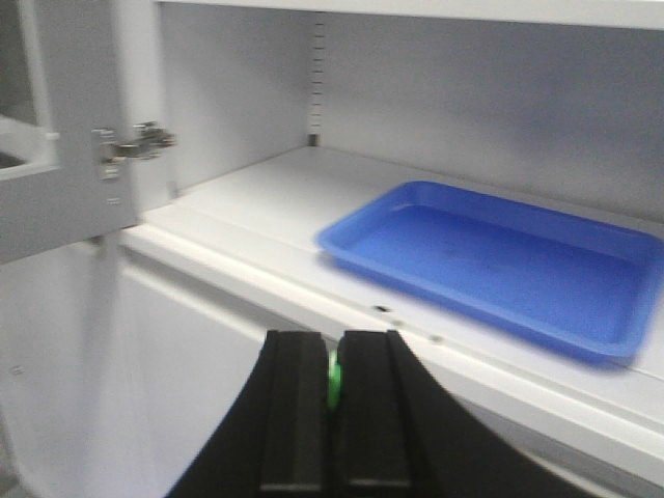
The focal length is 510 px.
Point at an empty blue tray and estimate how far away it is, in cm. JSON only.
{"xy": [497, 259], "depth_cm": 58.8}
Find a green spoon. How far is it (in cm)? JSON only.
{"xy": [334, 381], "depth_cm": 9.9}
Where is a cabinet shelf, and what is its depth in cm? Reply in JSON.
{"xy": [249, 196], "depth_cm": 75.7}
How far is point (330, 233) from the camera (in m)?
0.578
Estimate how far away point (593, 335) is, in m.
0.468
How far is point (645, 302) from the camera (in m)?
0.464
